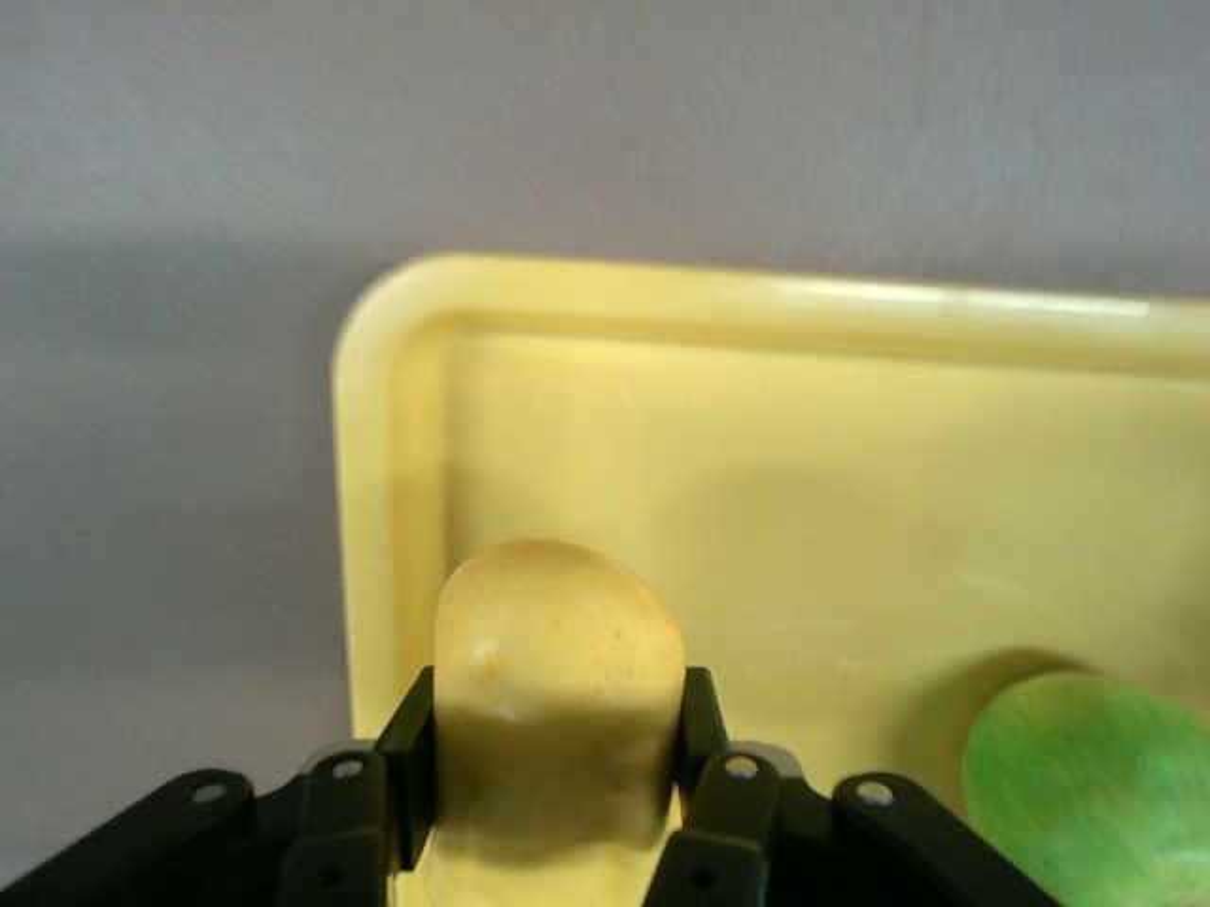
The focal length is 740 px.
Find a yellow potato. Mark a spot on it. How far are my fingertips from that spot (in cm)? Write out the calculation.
Where the fingertips would meet: pixel (564, 738), depth ≈ 16.4 cm
Yellow potato: pixel (558, 650), depth ≈ 12.5 cm
Ahead = object depth − fingertip depth = 12.5 − 16.4 = -3.9 cm
Right of the fingertips ≈ 0.1 cm
Down from the fingertips ≈ -3.0 cm
Total distance = √(ahead² + right² + down²) = √((-3.9)² + 0.1² + (-3.0)²) = 4.9 cm
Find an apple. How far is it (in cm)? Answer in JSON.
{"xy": [1097, 783], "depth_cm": 20.9}
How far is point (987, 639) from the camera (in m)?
0.26
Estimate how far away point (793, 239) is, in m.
0.22
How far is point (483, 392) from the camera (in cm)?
23.6
